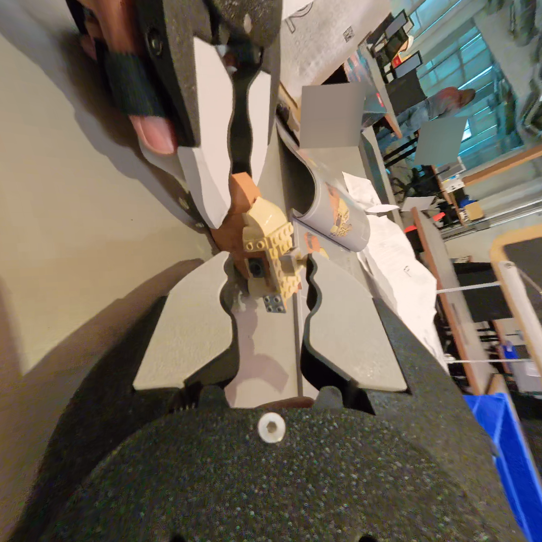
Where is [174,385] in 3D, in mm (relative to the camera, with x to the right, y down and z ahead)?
(-26, 31, 61)

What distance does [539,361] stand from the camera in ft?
1.253

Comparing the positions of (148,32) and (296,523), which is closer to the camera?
(296,523)

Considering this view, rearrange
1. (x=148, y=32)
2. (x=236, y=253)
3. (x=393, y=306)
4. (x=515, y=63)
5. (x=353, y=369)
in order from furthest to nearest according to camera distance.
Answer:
(x=515, y=63) → (x=393, y=306) → (x=236, y=253) → (x=148, y=32) → (x=353, y=369)

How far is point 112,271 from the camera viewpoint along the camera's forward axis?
12.3cm

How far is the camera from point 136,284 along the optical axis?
0.130 meters

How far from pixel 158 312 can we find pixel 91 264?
65mm

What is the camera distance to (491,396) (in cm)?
29.5

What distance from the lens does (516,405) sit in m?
1.737

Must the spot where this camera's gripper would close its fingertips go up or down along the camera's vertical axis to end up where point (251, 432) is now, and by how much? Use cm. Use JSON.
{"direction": "down", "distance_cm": 4.4}

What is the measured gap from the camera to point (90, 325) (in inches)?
4.36

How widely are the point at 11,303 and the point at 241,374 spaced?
124mm

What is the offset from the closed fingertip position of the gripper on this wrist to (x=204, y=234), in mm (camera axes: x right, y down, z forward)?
(-50, -18, 28)

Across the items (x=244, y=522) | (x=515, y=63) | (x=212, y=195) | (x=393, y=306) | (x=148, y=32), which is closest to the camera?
(x=244, y=522)

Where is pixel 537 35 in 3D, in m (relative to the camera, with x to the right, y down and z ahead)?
(5.445, -4.821, 4.654)

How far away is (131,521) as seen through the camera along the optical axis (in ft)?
0.124

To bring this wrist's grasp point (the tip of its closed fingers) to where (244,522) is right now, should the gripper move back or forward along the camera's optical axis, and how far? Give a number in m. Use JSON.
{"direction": "back", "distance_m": 0.106}

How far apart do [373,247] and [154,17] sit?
353 millimetres

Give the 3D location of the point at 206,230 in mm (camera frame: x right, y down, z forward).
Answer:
(-49, -31, 174)

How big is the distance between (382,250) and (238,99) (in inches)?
12.53

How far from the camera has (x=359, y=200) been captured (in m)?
0.410

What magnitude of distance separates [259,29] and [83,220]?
5.42 inches

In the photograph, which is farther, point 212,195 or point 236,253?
point 236,253

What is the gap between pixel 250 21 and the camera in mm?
113

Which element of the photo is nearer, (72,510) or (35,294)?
(72,510)

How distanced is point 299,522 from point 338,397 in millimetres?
26

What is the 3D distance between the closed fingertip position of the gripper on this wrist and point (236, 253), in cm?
3.3
